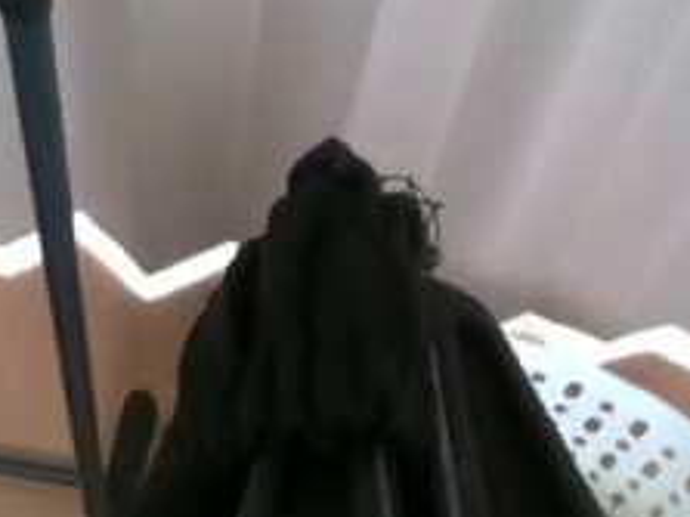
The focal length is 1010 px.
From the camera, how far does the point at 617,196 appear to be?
109.0cm

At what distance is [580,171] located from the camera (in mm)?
1062

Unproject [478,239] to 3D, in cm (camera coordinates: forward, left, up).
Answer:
(116.6, -15.1, 2.0)

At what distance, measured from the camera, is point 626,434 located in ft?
3.210

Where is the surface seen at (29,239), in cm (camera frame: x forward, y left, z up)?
(126.6, 39.6, 2.3)

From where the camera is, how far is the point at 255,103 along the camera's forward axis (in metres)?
1.063

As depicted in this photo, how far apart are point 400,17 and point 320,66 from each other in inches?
3.97

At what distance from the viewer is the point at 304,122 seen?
1.062 m

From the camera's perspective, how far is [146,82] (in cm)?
100.8

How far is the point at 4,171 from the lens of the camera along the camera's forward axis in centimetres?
115.0

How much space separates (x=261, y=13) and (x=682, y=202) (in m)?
0.482

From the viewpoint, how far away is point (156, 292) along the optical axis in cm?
128.4

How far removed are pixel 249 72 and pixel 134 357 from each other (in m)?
0.395

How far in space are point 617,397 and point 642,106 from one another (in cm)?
27.7

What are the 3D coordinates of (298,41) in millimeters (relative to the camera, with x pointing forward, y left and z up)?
(983, 45, 205)

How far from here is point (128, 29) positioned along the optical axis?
96.1cm
